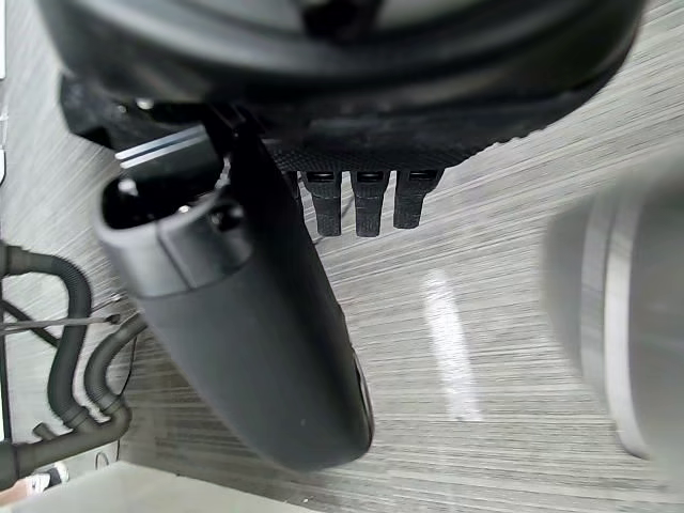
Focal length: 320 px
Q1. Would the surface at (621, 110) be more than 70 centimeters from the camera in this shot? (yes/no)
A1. No.

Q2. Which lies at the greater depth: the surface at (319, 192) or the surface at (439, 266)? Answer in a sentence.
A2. Out of the surface at (319, 192) and the surface at (439, 266), the one further from the camera is the surface at (439, 266).

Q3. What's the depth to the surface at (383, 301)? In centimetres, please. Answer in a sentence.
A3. The image puts the surface at (383, 301) at a depth of 68.5 centimeters.

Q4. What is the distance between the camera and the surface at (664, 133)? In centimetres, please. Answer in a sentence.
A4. From where the picture was taken, the surface at (664, 133) is about 43.9 centimeters away.

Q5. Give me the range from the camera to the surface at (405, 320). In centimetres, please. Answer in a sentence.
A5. Measured from the camera, the surface at (405, 320) is 65.6 centimeters away.

